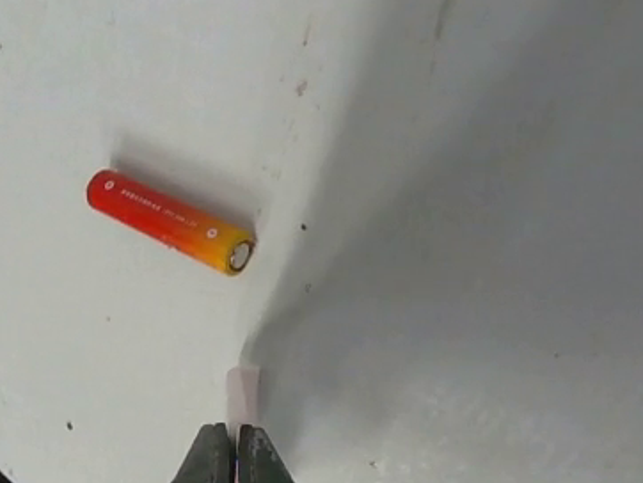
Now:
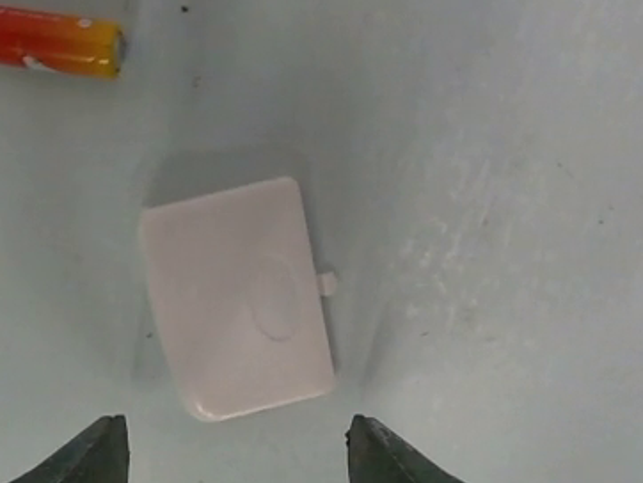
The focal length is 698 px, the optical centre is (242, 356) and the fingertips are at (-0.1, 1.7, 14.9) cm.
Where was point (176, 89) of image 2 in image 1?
[288, 289]
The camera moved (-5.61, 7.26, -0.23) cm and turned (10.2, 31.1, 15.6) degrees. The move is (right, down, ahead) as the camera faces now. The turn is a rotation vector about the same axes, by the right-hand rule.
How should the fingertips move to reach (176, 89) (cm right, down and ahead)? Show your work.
Same point in image 1: (288, 289)
Lens distortion: small
With the camera's turn undone = (288, 289) rotated by (-10.2, -31.1, -15.6) degrees = (-119, 461)
Shift in y = 461 - 89 = 372 px
Pixels from centre = 461 - 356 = 105 px
Depth = (focal length * move down - pixels from centre * move ahead) / shift = (698 * 7.26 - 105 * (-0.23)) / 372 = (5067.48 - (-24.15)) / 372 = 5091.63 / 372 = 13.7 cm
Right of the camera = (x - centre x) * depth / focal length = (176 - 242) * 13.7 / 698 = -1.3 cm
Down from the camera = (y - centre y) * depth / focal length = (89 - 356) * 13.7 / 698 = -5.2 cm
Offset = (right, down, depth) - fingertips = (-1.3, -5.2, 13.7) - (-0.1, 1.7, 14.9) = (-1.2, -6.9, -1.2) cm
Would closing now pinch that exact spot? no
